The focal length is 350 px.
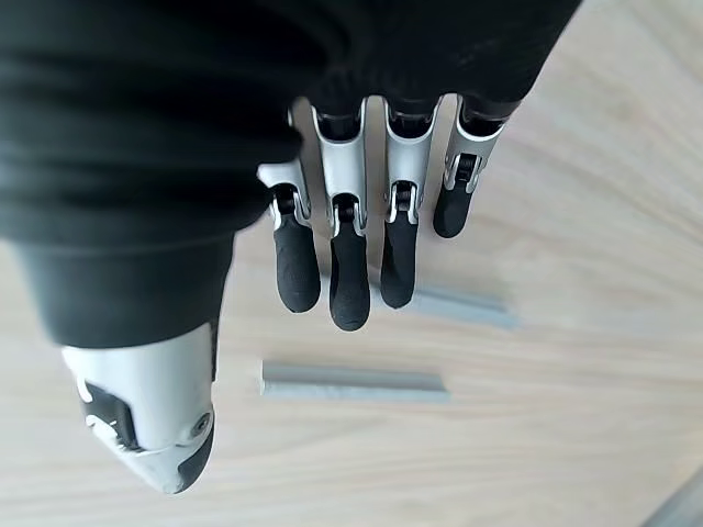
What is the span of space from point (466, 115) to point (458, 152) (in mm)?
18

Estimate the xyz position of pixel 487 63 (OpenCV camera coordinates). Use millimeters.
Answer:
(30, -42, 67)

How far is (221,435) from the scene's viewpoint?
7.92 inches

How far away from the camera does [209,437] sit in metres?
0.087

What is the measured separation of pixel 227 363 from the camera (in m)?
0.179

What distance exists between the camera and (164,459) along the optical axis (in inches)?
3.00

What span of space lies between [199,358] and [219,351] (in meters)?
0.109

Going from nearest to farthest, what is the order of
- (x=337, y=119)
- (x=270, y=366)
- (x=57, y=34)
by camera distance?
(x=57, y=34), (x=337, y=119), (x=270, y=366)

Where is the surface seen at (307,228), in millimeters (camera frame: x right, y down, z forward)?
(-11, -21, 147)

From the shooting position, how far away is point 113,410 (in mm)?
65

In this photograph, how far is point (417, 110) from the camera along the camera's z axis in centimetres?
11.3

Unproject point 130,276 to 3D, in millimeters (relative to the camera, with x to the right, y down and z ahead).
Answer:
(-31, -1, 54)

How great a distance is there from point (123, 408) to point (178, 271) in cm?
3.0

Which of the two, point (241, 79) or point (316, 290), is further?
point (316, 290)

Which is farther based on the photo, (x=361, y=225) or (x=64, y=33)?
(x=361, y=225)

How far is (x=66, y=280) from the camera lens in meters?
0.053

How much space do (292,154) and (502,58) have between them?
0.144 ft

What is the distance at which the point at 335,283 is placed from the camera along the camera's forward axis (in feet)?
0.496

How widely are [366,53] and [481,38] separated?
0.020 metres

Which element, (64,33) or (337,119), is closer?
(64,33)

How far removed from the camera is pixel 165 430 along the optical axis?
0.072 metres

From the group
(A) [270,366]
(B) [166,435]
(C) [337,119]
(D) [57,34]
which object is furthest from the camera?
(A) [270,366]
